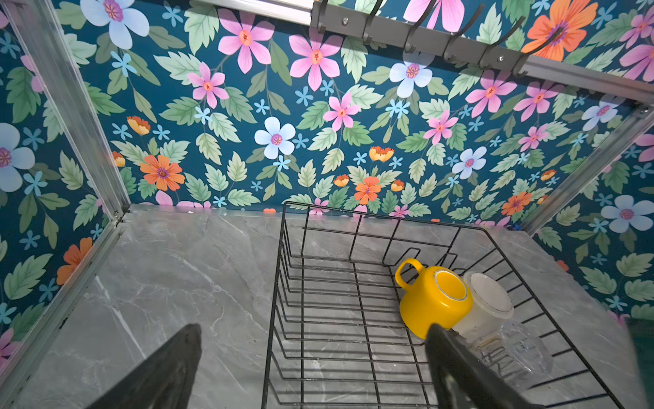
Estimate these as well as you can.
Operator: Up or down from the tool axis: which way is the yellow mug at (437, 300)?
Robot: down
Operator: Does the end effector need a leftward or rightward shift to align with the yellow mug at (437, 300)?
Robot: right
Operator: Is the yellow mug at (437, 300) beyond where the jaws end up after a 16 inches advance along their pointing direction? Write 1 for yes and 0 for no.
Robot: 0
